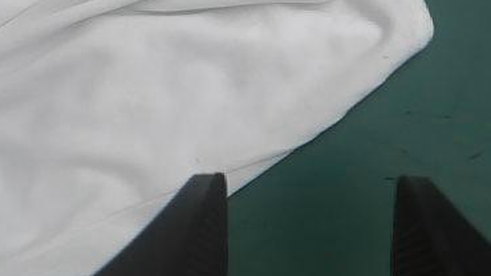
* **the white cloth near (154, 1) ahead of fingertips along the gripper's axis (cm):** 22.0
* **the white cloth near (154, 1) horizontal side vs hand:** left
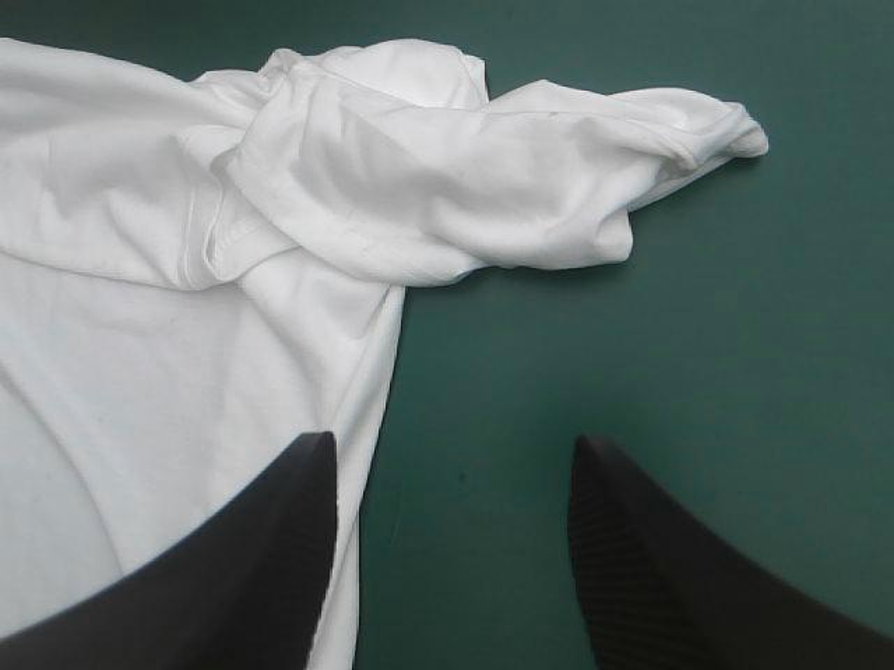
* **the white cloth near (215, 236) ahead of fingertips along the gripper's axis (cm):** 27.4
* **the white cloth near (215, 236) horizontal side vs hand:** left
